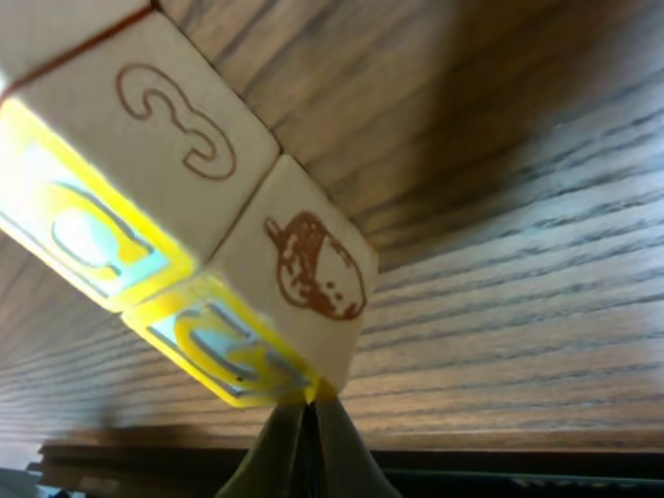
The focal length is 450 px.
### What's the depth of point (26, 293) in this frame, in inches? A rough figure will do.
Looks like 6 inches.

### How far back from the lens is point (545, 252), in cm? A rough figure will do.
8 centimetres or so.

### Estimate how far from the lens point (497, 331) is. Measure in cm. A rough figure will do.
I'd estimate 10 centimetres.

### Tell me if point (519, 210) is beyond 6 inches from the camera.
nope

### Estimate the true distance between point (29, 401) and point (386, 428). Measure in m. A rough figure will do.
Around 0.25 metres.

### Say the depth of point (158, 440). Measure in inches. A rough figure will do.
Approximately 9 inches.

